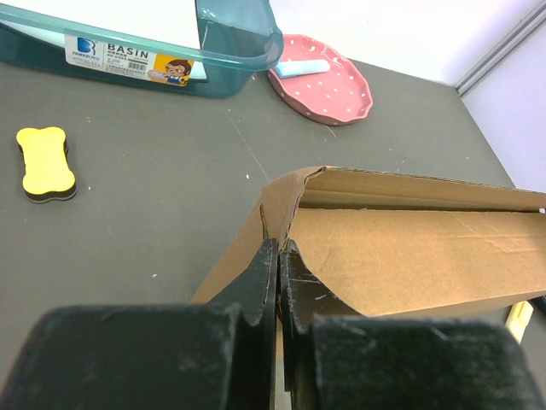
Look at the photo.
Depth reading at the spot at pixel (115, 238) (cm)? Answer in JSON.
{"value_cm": 30.3}
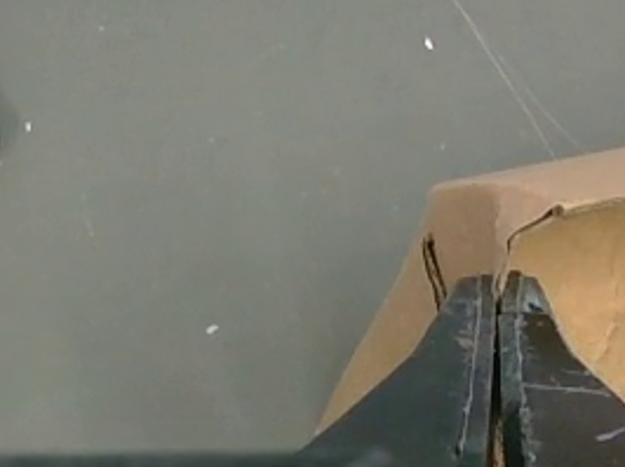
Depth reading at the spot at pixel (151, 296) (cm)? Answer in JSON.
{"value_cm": 35.5}
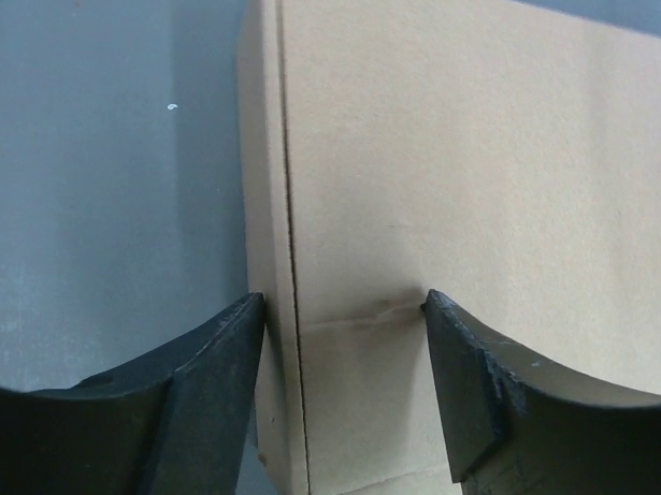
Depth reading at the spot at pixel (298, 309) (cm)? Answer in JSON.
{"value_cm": 13.1}
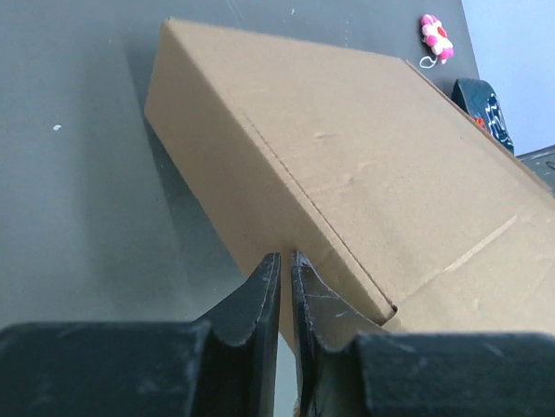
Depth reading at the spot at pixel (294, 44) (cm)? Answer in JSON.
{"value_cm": 23.1}
